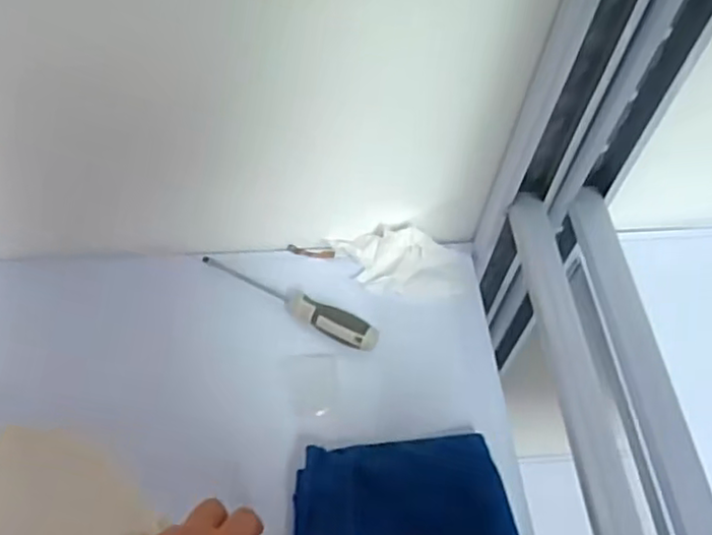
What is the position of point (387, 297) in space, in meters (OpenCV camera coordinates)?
(0.030, 0.029, 0.663)

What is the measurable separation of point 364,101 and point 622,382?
33.5cm

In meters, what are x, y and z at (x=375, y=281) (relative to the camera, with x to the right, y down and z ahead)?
(0.019, 0.013, 0.678)

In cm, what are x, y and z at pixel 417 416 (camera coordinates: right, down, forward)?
(5.4, 12.9, 60.3)

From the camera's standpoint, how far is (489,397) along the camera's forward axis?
2.051 ft

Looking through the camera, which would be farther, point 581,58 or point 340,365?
point 340,365

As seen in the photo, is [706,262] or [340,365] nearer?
[340,365]

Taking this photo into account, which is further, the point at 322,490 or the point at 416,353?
the point at 416,353

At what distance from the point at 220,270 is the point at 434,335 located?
0.216 meters

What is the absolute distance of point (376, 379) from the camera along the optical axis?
2.039 ft

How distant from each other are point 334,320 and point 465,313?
0.130 metres

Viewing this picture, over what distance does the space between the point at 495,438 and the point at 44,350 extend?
423 millimetres

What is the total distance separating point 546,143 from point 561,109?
0.033 m

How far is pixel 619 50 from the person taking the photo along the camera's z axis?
1.613ft

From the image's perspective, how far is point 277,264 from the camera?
68.1 centimetres

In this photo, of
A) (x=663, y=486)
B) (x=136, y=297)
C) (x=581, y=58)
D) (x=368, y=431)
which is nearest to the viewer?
(x=663, y=486)

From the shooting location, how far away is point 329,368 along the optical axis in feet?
2.044

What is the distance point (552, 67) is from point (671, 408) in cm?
26.5

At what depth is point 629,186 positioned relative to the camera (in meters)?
0.749

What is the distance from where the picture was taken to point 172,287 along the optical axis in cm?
66.8

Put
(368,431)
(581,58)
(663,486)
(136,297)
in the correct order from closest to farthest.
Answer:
1. (663,486)
2. (581,58)
3. (368,431)
4. (136,297)

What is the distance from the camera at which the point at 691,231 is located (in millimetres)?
715

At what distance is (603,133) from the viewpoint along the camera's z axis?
21.70 inches
